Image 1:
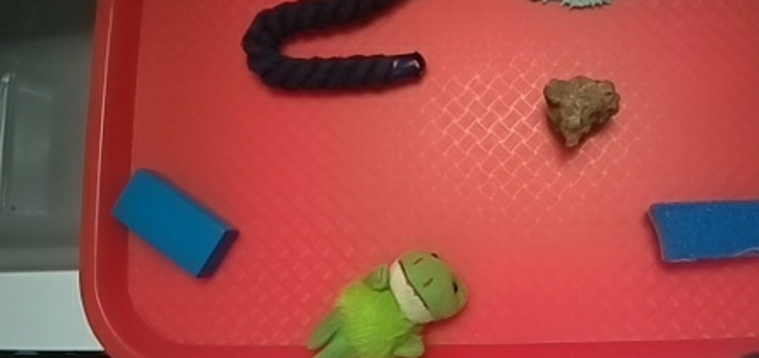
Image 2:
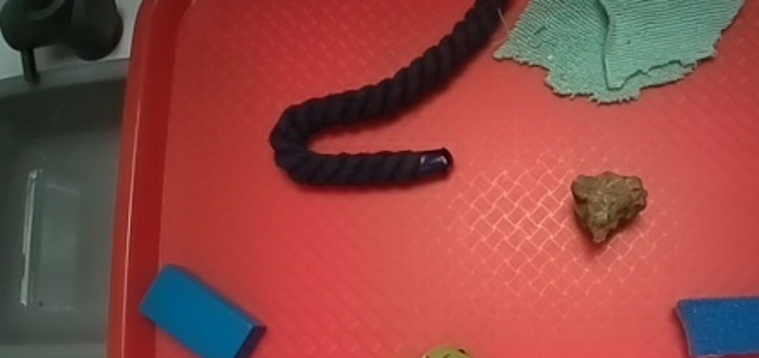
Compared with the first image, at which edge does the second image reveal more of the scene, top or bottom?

Top

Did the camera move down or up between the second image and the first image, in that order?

Down

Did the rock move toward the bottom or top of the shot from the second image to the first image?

Top

